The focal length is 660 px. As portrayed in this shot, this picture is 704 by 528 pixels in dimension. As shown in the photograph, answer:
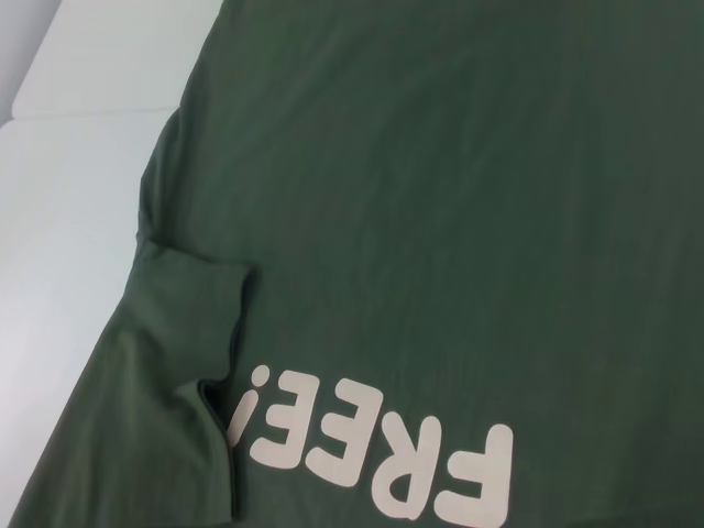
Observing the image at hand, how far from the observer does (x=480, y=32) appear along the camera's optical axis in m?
0.42

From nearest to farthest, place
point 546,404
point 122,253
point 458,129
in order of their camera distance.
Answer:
1. point 546,404
2. point 458,129
3. point 122,253

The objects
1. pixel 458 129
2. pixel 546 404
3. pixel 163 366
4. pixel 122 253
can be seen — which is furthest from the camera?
pixel 122 253

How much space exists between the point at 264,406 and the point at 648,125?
0.26m

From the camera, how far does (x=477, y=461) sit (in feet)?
1.03

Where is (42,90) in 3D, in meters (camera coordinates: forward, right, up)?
(0.728, -0.342, 0.190)

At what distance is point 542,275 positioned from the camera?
33.3cm

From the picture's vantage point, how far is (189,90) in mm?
554

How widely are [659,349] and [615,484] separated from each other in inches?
2.39

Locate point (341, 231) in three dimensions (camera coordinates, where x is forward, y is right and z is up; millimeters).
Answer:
(415, -11, 22)

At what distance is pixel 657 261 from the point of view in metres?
0.31

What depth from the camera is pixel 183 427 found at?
0.42m

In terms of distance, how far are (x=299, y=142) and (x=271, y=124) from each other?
3.8 cm

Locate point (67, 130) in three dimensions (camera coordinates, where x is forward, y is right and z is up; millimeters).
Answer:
(664, -287, 134)

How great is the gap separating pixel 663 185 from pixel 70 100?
584 millimetres

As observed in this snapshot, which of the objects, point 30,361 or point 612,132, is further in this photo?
point 30,361

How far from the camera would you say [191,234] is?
492mm

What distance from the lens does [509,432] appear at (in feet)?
1.02

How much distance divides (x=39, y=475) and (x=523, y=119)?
37.5 centimetres

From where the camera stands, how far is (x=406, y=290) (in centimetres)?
37.2

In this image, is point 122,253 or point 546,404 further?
point 122,253

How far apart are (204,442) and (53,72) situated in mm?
514

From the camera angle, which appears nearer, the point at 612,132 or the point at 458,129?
the point at 612,132
